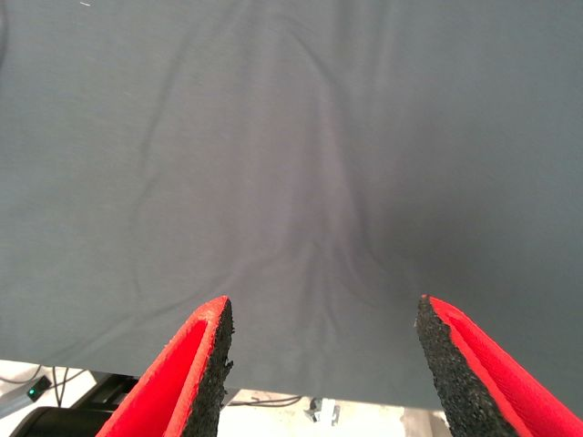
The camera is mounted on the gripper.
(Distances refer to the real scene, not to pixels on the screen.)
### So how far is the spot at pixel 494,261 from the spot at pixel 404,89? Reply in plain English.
Approximately 15.8 cm.

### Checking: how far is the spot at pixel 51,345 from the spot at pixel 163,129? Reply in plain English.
My estimate is 21.6 cm.

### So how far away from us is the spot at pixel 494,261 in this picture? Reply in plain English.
I'd estimate 28.9 cm.

